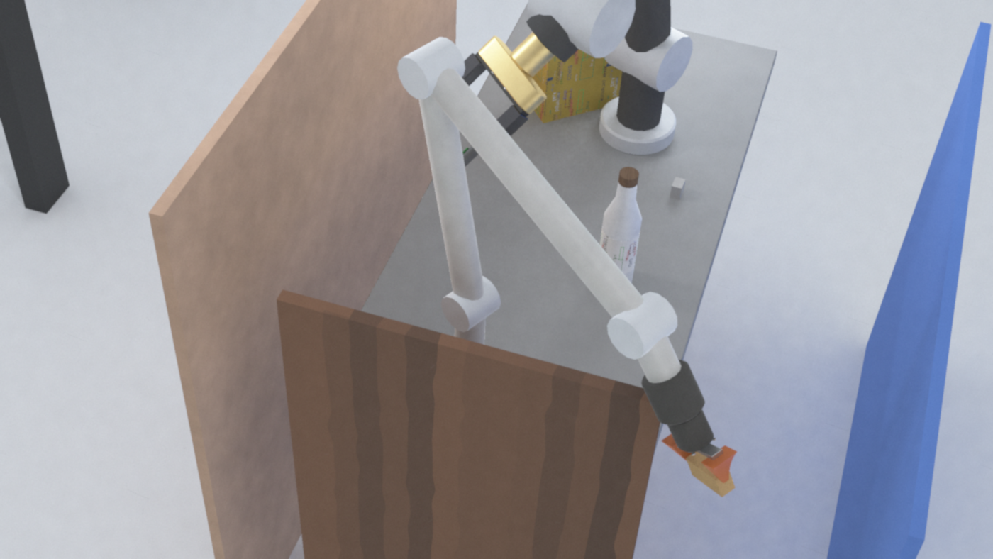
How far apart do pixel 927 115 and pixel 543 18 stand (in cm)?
217.8

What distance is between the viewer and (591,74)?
2512mm

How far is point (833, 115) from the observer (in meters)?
3.801

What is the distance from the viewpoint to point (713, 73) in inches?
105.27

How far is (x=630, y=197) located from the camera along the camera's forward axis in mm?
2130

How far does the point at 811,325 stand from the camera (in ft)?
10.676

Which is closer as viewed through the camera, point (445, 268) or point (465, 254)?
point (465, 254)

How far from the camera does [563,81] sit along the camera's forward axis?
249.6cm

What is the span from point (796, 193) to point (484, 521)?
1809 mm

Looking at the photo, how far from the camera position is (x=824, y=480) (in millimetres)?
2945

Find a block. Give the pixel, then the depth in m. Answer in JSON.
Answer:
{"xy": [677, 188], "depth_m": 2.402}

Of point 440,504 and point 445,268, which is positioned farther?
point 445,268

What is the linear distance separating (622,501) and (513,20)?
2386 mm

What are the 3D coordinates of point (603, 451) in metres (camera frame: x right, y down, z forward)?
(0.143, 0.229, 1.850)

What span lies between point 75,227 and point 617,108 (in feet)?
5.030

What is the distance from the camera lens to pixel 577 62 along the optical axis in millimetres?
2478

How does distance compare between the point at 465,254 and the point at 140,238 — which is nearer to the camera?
the point at 465,254

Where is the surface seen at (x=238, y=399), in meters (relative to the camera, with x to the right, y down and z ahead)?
(-0.418, 0.195, 2.252)
